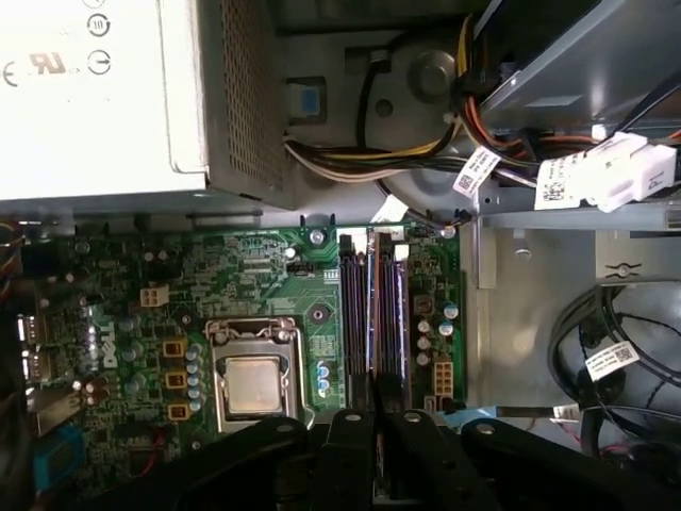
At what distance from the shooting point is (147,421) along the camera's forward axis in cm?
24.3

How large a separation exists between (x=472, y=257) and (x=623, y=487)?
0.168 m

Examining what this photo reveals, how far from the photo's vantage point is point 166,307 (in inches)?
9.37

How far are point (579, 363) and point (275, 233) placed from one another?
0.653 ft

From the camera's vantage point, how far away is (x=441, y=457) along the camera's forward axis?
0.092m

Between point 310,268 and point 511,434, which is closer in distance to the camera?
point 511,434

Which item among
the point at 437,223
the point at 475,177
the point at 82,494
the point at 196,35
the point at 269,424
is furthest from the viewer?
the point at 82,494

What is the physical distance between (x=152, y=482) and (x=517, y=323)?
22.5cm

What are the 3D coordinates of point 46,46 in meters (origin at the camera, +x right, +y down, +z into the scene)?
(-0.062, -0.045, 0.088)

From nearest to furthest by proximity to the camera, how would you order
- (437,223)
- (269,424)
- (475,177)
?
(269,424)
(475,177)
(437,223)

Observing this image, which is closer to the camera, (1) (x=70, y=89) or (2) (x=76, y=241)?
(1) (x=70, y=89)

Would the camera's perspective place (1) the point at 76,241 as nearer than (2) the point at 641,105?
No

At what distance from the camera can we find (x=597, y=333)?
23.5cm

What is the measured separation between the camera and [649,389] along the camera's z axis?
0.254 meters

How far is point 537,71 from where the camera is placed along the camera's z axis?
13.7 centimetres

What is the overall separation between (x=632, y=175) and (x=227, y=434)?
0.766 ft

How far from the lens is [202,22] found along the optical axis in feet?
0.295

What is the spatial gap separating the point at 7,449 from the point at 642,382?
1.108 ft

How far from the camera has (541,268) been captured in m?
0.251

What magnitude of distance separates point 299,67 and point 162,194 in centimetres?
16.6

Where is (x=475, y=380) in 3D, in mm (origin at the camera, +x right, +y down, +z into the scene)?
(81, 73, 254)

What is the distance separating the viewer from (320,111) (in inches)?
9.29

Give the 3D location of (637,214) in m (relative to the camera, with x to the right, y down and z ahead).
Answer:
(0.077, -0.012, 0.108)
